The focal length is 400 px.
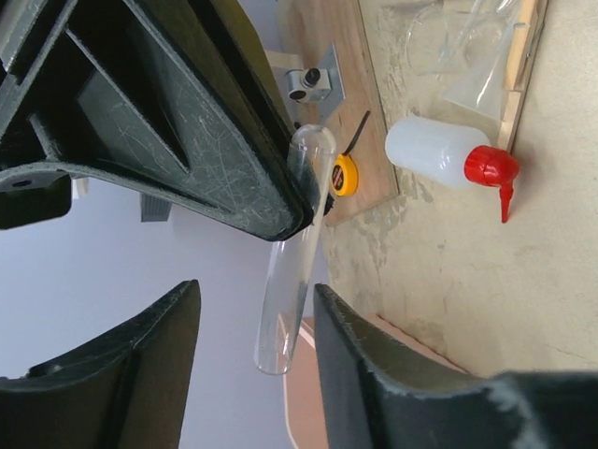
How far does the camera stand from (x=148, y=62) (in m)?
0.11

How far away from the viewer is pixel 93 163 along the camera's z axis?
125 millimetres

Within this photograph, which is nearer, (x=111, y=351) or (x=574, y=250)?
(x=111, y=351)

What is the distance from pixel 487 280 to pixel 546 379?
0.42 metres

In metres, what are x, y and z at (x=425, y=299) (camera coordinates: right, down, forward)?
(0.158, 0.094, 0.513)

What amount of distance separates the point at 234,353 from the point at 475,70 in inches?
21.34

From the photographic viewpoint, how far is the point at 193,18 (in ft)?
0.35

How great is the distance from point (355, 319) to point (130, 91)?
87 mm

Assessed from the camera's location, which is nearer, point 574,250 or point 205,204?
point 205,204

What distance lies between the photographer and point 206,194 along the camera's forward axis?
0.11m

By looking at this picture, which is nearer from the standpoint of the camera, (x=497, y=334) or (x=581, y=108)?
(x=581, y=108)

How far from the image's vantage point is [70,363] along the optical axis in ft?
0.25

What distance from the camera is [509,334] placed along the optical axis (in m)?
0.40

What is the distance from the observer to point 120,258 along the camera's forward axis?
657mm

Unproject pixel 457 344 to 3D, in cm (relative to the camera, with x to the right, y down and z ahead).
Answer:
(18.0, 13.7, 46.9)

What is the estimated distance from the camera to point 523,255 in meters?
0.38
